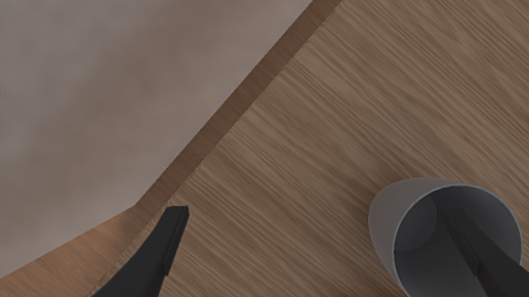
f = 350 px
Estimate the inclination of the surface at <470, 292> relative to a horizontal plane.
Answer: About 88 deg.
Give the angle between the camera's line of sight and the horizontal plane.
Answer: About 87 deg.
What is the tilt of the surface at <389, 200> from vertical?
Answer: About 4 deg.
